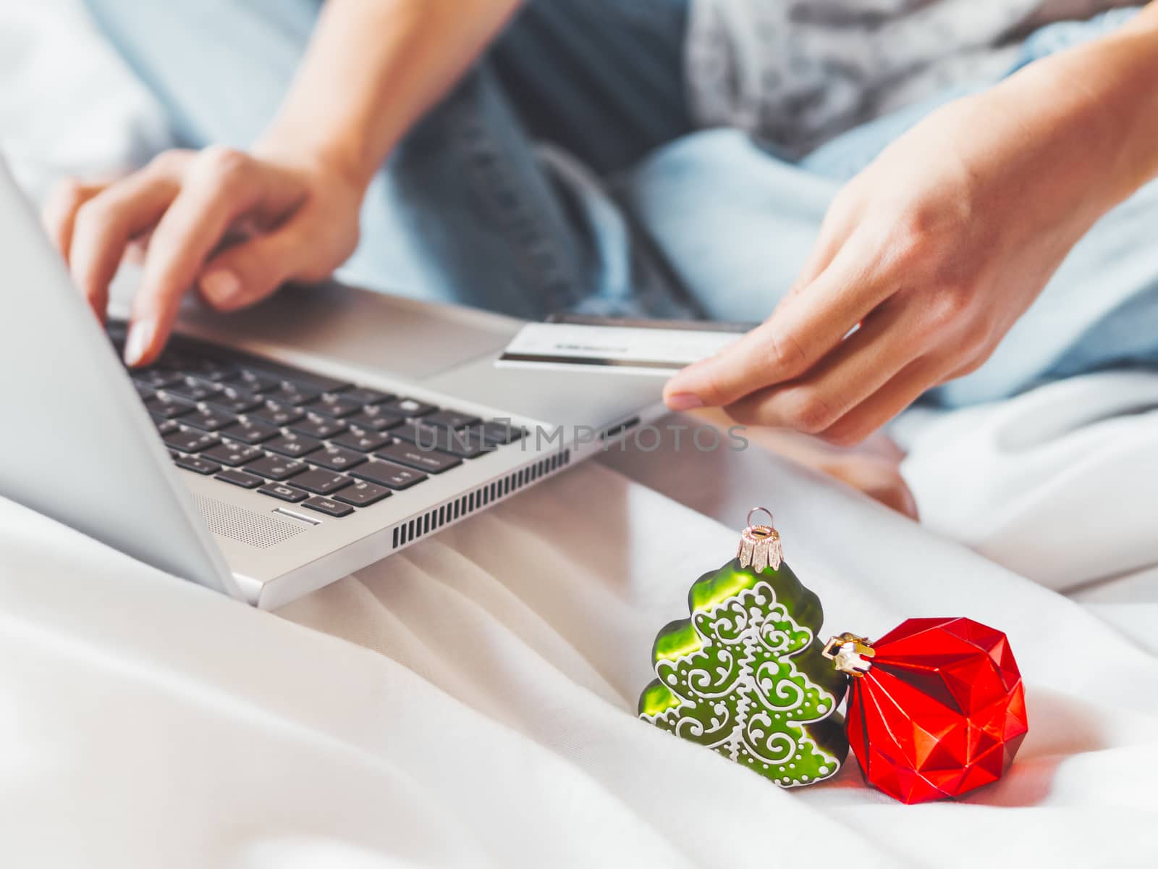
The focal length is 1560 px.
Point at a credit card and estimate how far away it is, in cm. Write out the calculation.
Position in the image: (619, 345)
Opposite edges: (501, 356), (753, 326)
Span in the image = sqrt((753 - 501)^2 + (356 - 326)^2) = 254 px
Physical span ≈ 8.5 cm
Depth = focal length * physical span / span in the image = 1560 * 8.5 / 254 = 52.2 cm
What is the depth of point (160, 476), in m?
0.373
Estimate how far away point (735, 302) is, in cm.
69.5
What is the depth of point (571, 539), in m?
0.486
